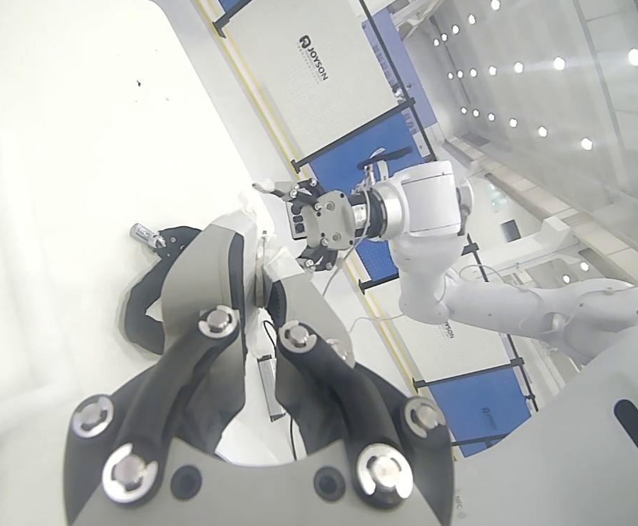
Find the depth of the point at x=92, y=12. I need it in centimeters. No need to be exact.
About 47cm.
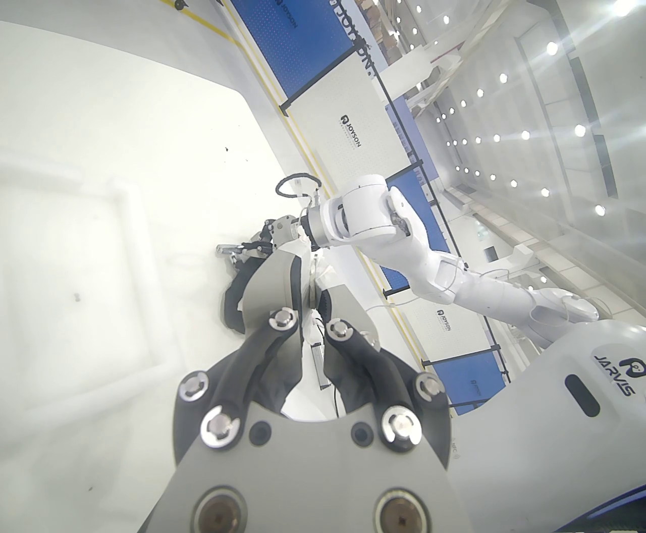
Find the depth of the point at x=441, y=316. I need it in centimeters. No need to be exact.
About 365cm.
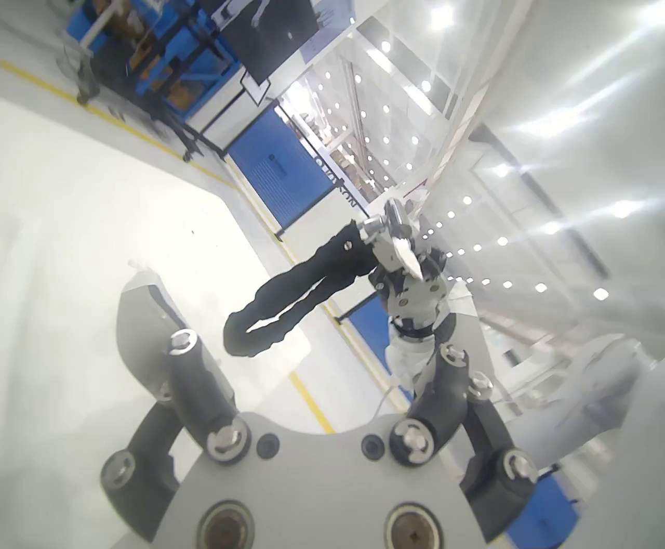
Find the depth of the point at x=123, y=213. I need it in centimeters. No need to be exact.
About 43cm.
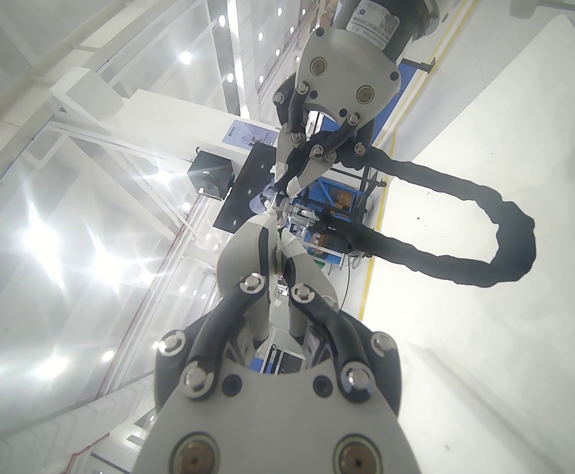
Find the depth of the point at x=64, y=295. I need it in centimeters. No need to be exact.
About 379cm.
